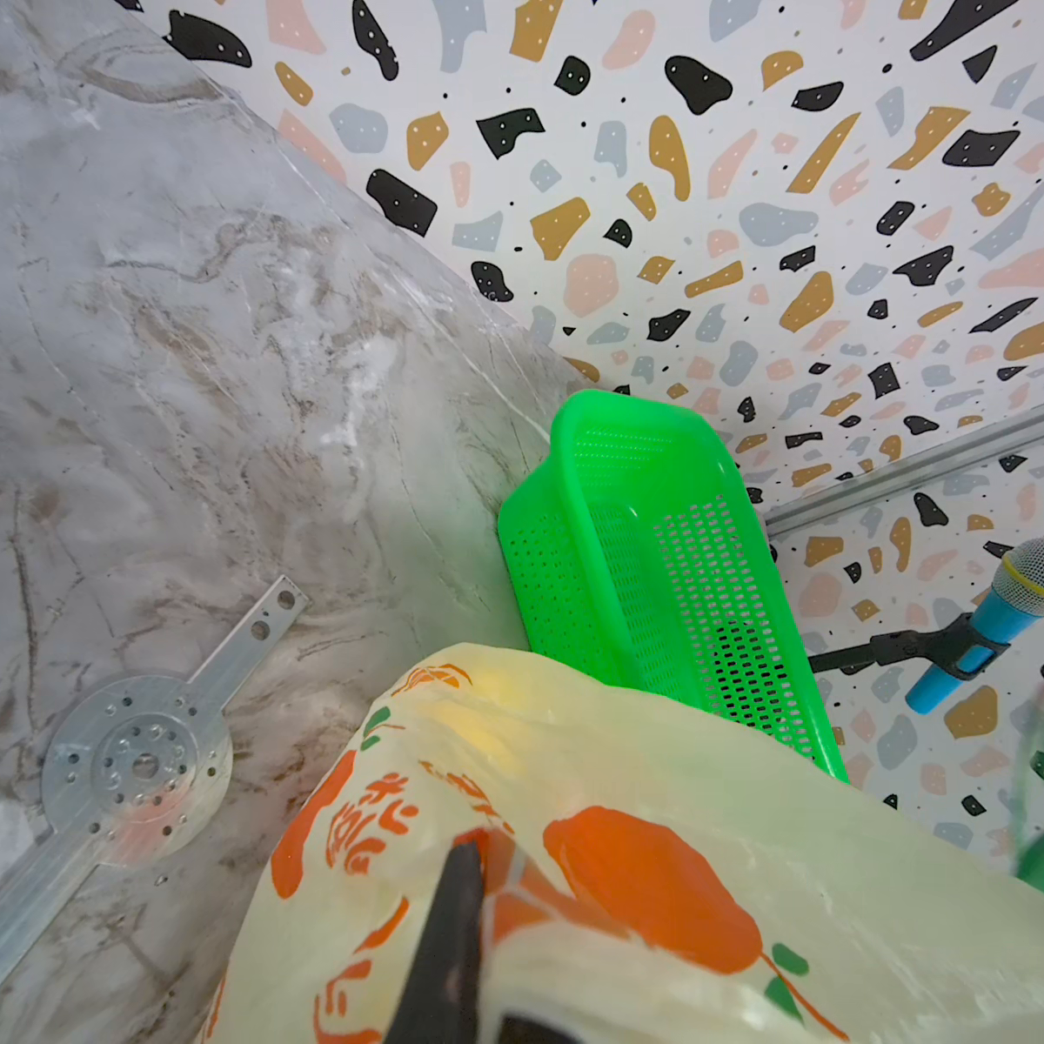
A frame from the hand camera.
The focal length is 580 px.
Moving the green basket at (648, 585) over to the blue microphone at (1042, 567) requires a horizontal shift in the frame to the right.
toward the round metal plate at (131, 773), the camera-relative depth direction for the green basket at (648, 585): closer
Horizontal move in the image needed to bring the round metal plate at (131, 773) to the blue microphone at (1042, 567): right.
